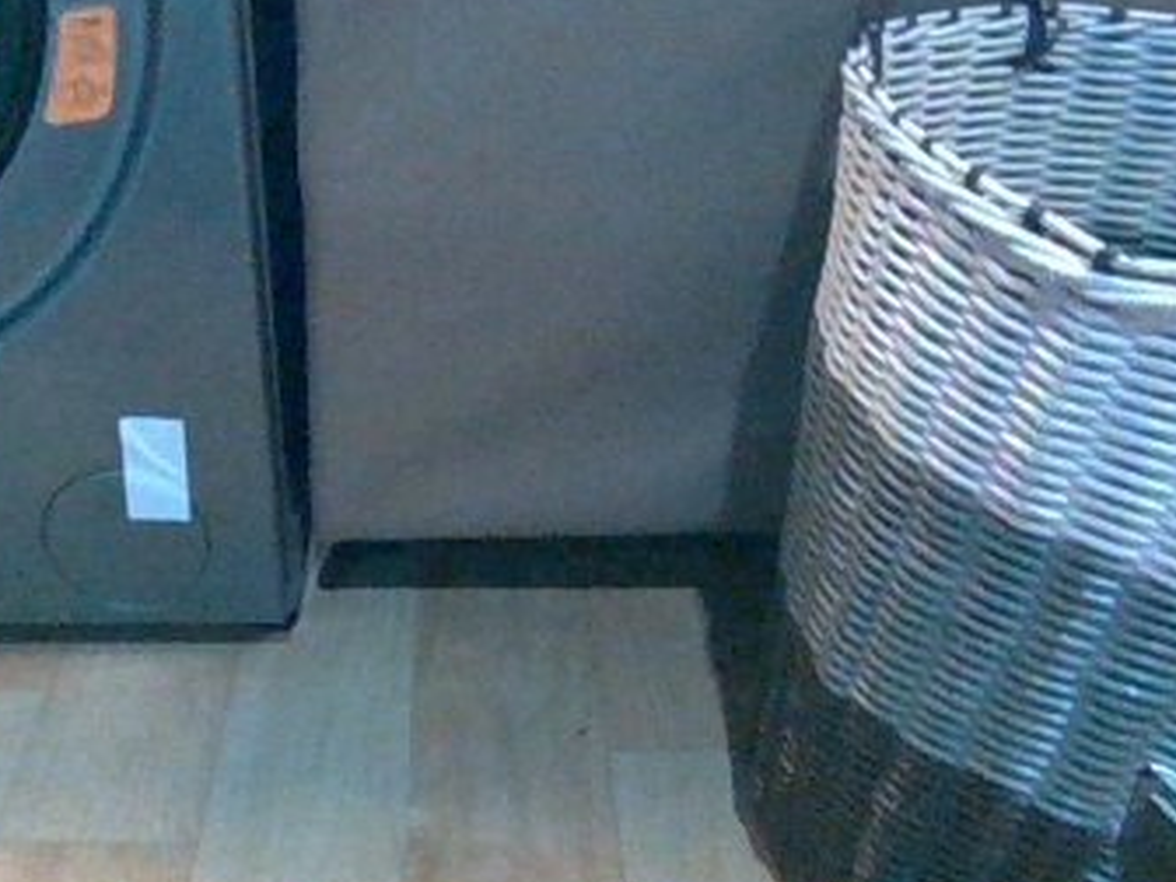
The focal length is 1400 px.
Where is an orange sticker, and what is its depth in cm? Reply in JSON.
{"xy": [82, 99], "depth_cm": 76.8}
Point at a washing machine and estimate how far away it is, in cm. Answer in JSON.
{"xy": [12, 355], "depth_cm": 81.2}
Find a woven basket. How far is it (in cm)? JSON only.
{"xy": [1153, 488], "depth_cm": 54.4}
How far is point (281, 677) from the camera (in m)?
0.949
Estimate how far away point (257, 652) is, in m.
0.968
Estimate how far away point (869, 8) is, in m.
0.690
